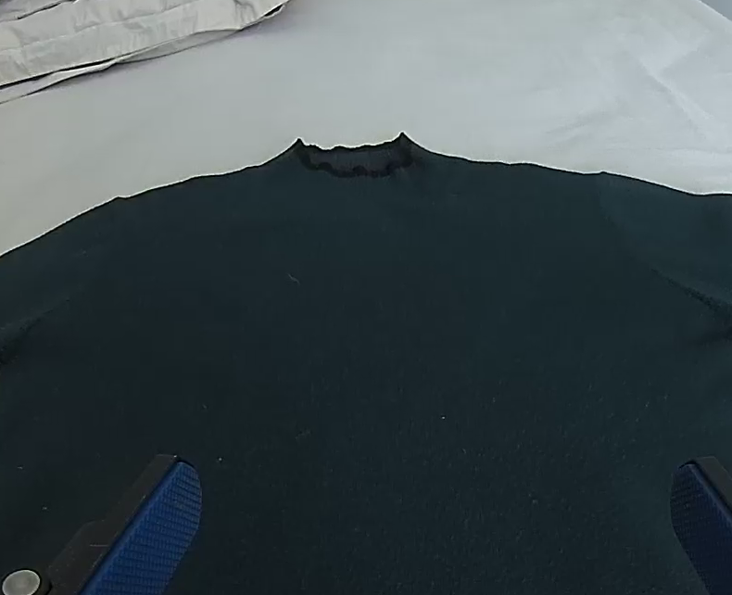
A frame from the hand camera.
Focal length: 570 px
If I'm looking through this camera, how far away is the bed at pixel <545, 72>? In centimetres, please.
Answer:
about 65cm
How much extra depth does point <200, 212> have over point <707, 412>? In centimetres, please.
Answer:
about 16cm
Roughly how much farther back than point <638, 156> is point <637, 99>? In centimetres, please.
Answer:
about 9cm
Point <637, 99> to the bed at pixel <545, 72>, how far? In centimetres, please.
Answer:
about 12cm
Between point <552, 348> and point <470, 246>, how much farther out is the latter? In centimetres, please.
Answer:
about 7cm
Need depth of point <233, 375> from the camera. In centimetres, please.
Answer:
about 34cm
